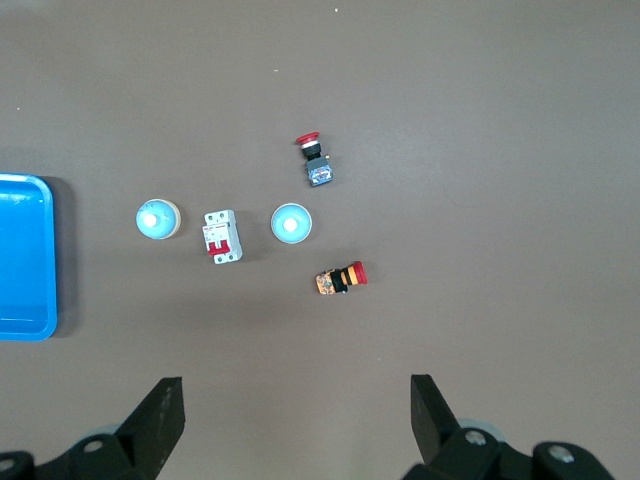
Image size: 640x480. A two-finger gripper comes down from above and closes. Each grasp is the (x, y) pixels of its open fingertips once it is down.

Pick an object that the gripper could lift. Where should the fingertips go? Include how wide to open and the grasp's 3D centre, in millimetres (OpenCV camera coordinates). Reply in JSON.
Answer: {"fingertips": [[299, 165], [331, 155]], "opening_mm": 52, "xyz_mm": [-10, -127, 604]}

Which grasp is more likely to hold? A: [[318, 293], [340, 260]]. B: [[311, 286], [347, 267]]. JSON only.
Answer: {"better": "A", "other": "finger_hits_object"}

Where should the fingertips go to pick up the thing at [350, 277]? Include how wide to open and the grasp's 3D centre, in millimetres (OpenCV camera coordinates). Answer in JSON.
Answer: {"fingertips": [[335, 262], [346, 294]], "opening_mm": 56, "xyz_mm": [30, 59, 627]}

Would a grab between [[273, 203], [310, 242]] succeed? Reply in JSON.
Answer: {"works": true}

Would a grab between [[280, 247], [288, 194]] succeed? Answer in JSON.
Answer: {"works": true}

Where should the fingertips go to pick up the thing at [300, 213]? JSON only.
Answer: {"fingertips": [[273, 205], [310, 240]]}

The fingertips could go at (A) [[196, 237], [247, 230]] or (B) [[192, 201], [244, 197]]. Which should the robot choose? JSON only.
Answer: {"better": "A", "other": "misses"}

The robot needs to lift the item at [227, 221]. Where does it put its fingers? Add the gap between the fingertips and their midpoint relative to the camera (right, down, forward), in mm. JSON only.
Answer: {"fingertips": [[199, 236], [245, 234]], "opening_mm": 70, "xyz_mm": [-151, -9, 585]}

